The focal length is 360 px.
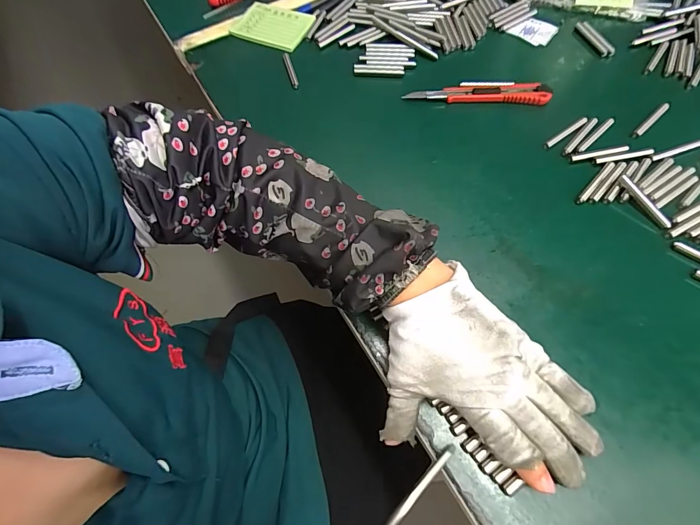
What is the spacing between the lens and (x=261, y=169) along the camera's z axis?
0.25 metres

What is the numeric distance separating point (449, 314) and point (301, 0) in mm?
516

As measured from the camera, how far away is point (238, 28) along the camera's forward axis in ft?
1.60

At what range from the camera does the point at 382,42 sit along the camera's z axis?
18.03 inches

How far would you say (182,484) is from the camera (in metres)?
0.22

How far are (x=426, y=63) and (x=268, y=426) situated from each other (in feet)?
1.50

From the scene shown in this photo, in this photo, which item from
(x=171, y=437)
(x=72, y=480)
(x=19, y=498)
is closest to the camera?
(x=19, y=498)

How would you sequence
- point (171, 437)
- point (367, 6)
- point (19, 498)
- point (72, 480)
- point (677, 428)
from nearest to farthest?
1. point (19, 498)
2. point (72, 480)
3. point (171, 437)
4. point (677, 428)
5. point (367, 6)

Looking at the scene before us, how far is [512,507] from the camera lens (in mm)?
236

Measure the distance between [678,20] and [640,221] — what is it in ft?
1.05

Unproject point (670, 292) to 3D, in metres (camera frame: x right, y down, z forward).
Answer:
(0.263, 0.025, 0.295)

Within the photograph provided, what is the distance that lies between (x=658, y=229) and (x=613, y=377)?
0.15 m

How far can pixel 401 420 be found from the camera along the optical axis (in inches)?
9.72

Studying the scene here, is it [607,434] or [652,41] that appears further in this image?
[652,41]

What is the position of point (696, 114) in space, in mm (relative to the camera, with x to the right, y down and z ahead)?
(364, -155, 377)

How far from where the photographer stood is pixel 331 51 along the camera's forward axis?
47.1cm

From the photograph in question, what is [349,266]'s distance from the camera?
9.85 inches

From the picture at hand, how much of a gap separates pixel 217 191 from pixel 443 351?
0.18m

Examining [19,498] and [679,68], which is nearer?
[19,498]

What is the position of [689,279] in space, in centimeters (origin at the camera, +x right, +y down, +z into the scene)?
(28.3, 1.4, 30.0)

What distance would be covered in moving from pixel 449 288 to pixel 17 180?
0.820 feet

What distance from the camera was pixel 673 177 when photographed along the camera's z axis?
338mm

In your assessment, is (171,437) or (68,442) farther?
(171,437)
